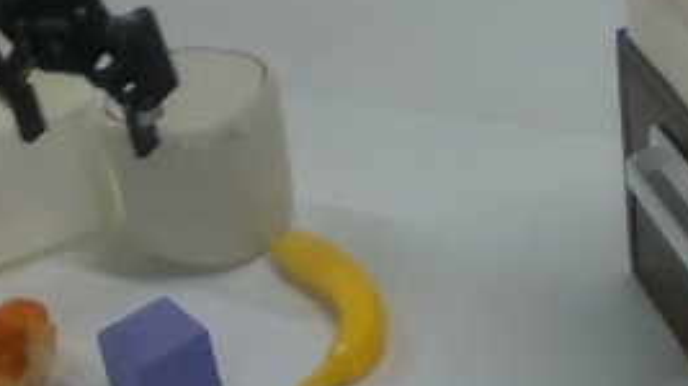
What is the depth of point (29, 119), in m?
1.062
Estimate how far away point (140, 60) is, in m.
0.973
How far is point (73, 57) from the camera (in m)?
0.988
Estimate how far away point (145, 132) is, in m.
1.017
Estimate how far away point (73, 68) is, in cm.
99.4
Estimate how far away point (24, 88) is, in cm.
105.4
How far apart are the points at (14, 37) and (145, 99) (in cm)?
9.9
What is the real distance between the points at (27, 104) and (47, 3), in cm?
12.2
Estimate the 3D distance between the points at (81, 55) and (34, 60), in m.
0.043
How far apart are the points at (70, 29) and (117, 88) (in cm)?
4.7
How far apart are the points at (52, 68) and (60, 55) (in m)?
0.025
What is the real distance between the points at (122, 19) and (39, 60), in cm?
7.4
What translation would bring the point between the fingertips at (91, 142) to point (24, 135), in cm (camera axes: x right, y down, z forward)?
-4.7, -0.5, 0.6
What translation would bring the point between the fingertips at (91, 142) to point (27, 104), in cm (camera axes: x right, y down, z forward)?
-4.4, -2.6, 0.2
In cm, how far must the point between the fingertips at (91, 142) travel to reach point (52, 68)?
6.6
